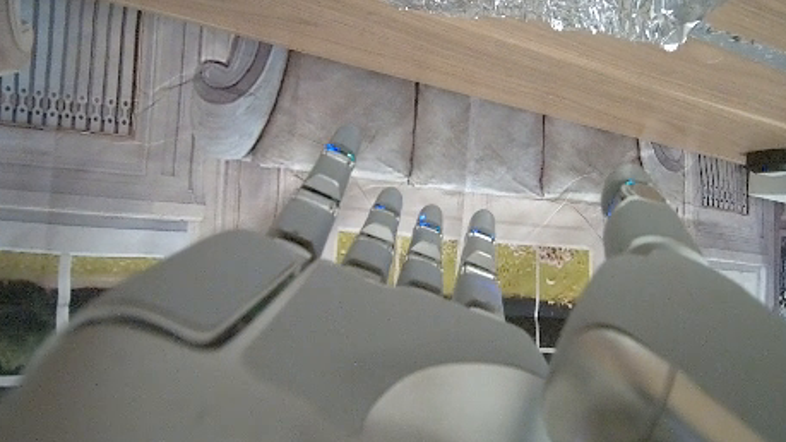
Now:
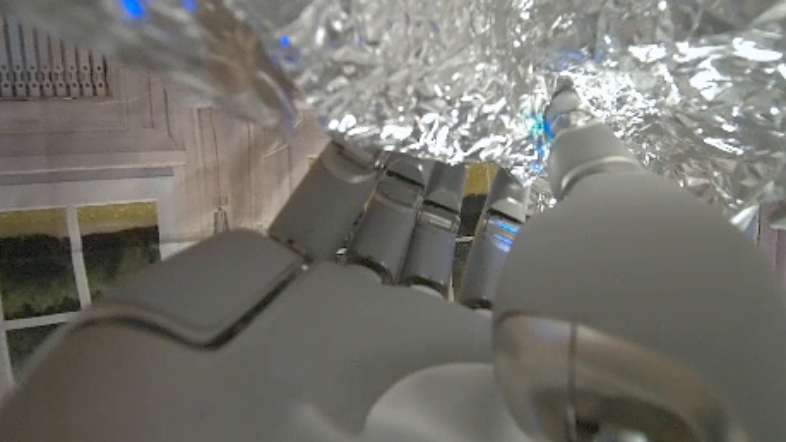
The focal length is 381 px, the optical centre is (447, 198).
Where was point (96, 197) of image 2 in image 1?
[96, 247]
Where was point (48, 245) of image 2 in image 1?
[33, 295]
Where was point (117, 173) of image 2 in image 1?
[124, 222]
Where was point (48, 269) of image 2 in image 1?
[28, 322]
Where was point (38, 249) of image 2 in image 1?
[21, 298]
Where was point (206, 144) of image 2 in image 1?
[228, 201]
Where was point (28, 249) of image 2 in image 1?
[9, 296]
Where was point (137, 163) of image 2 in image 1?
[149, 213]
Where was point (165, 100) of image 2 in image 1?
[191, 147]
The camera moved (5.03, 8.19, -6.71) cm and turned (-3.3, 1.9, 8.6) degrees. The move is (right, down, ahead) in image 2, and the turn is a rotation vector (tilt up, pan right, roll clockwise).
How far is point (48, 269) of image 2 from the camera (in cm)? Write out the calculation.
Match in image 1: (28, 322)
Lens distortion: small, but non-square pixels can throw off triangulation
Depth ≈ 45.6 cm
